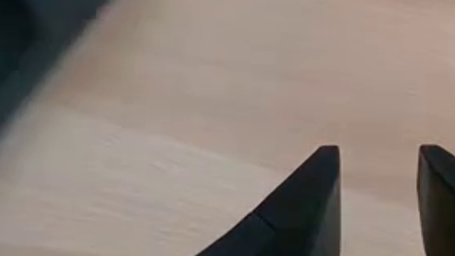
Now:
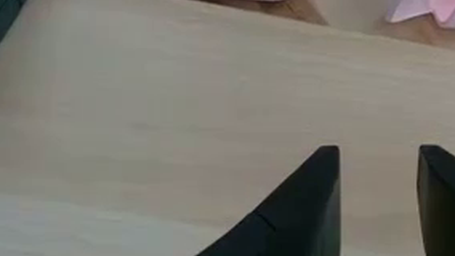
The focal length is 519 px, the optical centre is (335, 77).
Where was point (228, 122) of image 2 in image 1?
[304, 69]
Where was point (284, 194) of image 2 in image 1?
on the gripper
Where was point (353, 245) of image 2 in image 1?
[418, 205]
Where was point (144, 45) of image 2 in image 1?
out of view
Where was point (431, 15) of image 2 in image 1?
out of view
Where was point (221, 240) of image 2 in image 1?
on the gripper
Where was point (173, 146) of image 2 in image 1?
[249, 87]
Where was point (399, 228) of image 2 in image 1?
out of view
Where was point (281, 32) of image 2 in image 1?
out of view
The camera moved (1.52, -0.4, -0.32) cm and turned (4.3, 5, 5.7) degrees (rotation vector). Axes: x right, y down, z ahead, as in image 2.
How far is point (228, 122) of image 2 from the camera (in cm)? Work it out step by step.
Same point in image 1: (304, 69)
Lens distortion: small
Corrected for the turn = (304, 69) rotated by (-4.3, -5, -5.7) degrees = (259, 113)
Shift in x = 259 - 228 = 31 px
Pixels from centre = 259 - 335 = -76 px
Depth = (focal length * move right - pixels from centre * move ahead) / shift = (519 * 1.52 - (-76) * (-0.32)) / 31 = (788.88 - 24.32) / 31 = 764.56 / 31 = 24.7 cm
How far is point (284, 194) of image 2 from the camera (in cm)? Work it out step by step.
Same point in image 1: it moves with the camera, so can't triangulate
Depth: about 8.0 cm
